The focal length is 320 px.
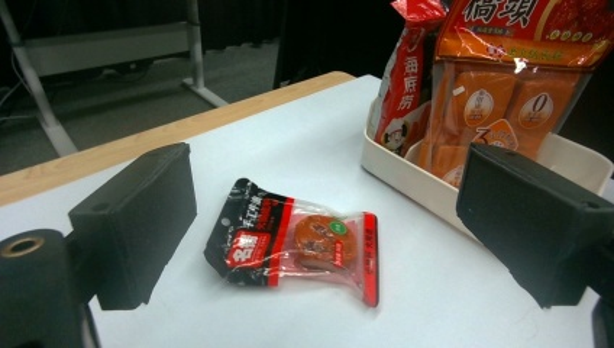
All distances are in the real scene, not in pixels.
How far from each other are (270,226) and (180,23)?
1.72 metres

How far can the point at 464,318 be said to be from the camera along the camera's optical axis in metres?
0.27

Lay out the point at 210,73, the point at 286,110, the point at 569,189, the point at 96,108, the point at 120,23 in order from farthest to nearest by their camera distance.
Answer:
the point at 210,73 > the point at 120,23 > the point at 96,108 > the point at 286,110 > the point at 569,189

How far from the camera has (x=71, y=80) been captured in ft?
5.74

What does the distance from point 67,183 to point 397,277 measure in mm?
353

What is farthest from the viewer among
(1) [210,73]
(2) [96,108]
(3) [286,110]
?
(1) [210,73]

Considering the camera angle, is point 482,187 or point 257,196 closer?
point 482,187

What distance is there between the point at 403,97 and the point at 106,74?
6.819 ft

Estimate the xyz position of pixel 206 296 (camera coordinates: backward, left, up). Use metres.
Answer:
(-0.251, 0.081, -0.098)

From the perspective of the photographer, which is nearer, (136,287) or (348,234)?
(136,287)

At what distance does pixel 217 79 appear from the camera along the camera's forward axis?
6.760ft

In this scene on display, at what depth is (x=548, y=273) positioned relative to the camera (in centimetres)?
6.5

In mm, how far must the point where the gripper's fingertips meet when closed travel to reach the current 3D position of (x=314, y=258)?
177

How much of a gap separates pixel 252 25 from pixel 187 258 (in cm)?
254.7

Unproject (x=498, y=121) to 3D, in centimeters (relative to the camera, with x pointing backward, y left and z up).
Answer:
(-32.6, -20.0, 5.6)

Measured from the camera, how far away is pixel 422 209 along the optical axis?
368 mm

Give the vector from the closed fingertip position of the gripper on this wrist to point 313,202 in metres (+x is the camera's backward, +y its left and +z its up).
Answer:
(-0.244, -0.003, -0.036)

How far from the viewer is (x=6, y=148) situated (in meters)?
1.31

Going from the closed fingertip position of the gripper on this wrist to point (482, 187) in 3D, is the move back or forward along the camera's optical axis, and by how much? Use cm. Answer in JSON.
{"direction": "back", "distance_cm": 2.6}

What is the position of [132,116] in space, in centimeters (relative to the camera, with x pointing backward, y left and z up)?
(-160.7, 89.7, 29.6)

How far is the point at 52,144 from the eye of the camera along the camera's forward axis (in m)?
1.33

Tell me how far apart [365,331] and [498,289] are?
0.14 m

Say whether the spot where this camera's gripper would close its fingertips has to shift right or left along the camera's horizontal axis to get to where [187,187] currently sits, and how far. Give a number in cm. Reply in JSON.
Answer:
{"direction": "left", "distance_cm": 3.9}

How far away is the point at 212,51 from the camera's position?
7.795 ft

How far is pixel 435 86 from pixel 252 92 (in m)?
1.78

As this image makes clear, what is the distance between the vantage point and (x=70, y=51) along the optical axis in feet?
4.46

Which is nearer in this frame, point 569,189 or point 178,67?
point 569,189
